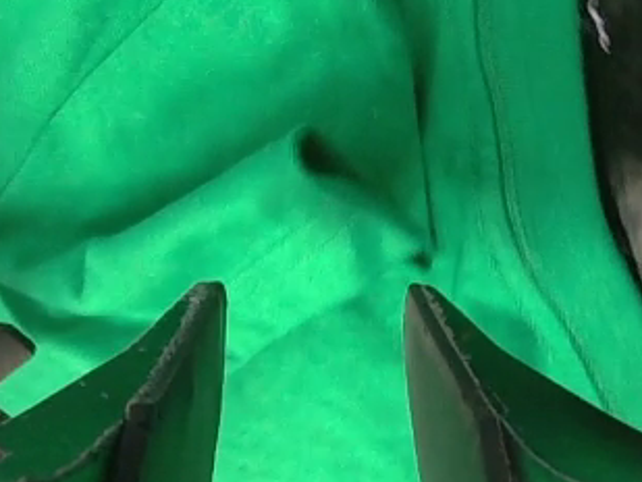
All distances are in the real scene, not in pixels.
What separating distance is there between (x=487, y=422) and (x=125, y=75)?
5.61 inches

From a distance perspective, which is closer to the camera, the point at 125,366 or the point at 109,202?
the point at 125,366

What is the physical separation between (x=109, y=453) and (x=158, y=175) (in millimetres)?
143

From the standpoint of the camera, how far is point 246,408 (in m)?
0.255

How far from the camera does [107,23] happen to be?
0.634ft

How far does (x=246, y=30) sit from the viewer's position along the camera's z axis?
0.169 meters

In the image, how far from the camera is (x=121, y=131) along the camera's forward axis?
0.685 ft

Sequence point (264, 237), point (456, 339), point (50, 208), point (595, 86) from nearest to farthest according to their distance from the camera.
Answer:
point (456, 339)
point (595, 86)
point (264, 237)
point (50, 208)

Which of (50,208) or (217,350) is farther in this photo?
(50,208)

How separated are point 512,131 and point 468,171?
0.014 meters

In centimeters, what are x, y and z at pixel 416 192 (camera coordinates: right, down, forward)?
(2.1, -1.1, 17.6)

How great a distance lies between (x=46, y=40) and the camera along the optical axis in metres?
0.208

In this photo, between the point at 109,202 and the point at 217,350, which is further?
the point at 109,202

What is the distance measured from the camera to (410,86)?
0.163 metres

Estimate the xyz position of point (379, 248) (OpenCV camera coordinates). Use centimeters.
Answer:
(1.3, 0.1, 17.7)

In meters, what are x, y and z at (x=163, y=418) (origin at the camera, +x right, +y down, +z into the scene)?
(-0.017, 0.019, 0.089)

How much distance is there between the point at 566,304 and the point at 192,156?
0.313ft

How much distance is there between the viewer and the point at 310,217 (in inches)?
6.87

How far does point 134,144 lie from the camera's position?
209 mm

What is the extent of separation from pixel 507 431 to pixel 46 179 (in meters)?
0.186

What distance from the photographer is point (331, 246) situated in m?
0.178

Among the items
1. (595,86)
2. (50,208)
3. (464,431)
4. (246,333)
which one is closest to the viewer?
(464,431)
